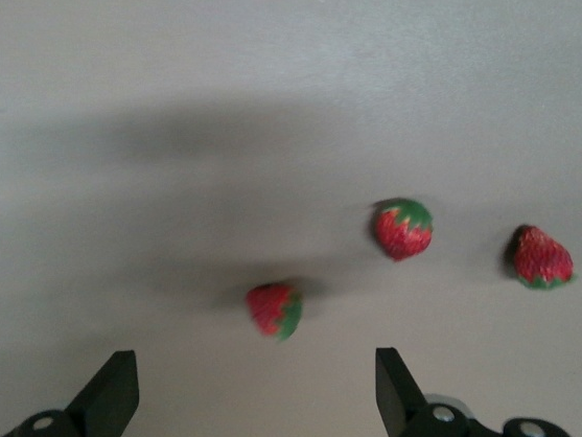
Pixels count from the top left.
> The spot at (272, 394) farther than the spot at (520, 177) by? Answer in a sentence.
From the viewpoint, the spot at (272, 394) is farther than the spot at (520, 177) by approximately 46 mm.
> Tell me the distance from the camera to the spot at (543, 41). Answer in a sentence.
The spot at (543, 41) lies at roughly 221 mm from the camera.
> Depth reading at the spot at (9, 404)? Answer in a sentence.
The distance from the camera to the spot at (9, 404) is 289 mm.
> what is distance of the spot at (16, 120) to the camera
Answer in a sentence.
In camera coordinates, the spot at (16, 120) has a depth of 229 mm.
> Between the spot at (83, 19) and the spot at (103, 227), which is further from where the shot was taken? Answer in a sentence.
For the spot at (103, 227) versus the spot at (83, 19), the deeper object is the spot at (103, 227).
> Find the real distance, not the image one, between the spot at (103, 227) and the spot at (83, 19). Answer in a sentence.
The actual distance between the spot at (103, 227) and the spot at (83, 19) is close to 120 mm.
